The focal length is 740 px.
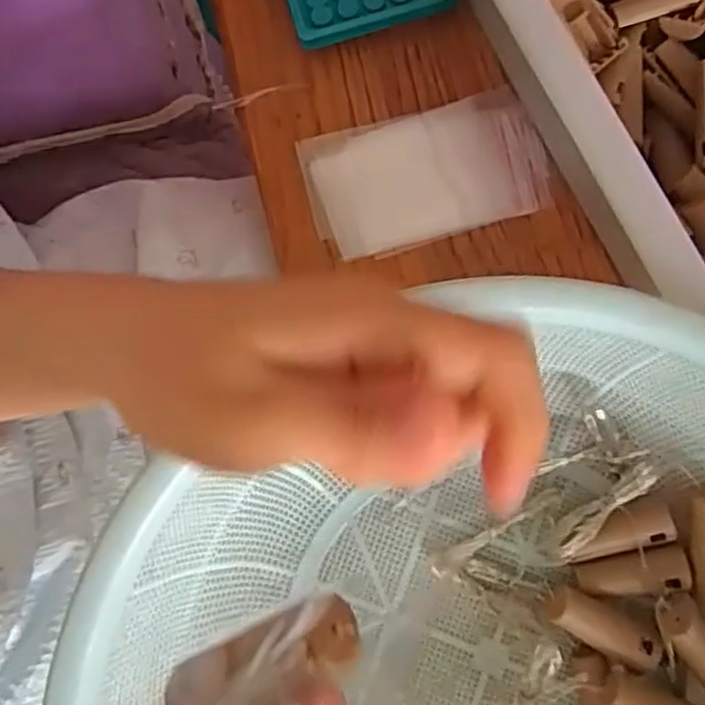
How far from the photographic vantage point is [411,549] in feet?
1.24

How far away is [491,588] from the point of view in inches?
14.58

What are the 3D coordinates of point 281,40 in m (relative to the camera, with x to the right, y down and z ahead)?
(-0.041, -0.184, 0.413)

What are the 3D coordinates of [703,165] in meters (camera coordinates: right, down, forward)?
(0.158, -0.085, 0.324)

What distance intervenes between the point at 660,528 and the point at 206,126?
402mm

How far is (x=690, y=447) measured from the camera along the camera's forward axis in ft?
1.12

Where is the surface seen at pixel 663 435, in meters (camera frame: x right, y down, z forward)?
(0.142, 0.035, 0.346)

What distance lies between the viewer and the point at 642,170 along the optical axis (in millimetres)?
278

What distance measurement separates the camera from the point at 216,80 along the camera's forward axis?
0.73 m

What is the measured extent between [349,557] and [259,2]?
12.36 inches

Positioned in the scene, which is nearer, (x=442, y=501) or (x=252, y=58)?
(x=442, y=501)

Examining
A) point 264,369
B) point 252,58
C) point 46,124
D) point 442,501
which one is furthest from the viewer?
point 46,124

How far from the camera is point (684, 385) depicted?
30.4 cm

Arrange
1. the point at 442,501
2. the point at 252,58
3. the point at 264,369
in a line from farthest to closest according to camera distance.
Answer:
the point at 252,58, the point at 442,501, the point at 264,369

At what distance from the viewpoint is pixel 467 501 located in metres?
0.37

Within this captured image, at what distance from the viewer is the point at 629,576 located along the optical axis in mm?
353

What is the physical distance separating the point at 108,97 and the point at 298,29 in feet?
0.60

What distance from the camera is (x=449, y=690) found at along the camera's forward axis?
0.38 m

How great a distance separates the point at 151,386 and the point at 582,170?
0.994ft

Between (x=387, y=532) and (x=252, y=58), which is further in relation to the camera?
(x=252, y=58)

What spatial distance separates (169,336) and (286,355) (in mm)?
33

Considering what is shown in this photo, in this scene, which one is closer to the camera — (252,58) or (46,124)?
(252,58)

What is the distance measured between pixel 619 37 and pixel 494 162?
9.8cm
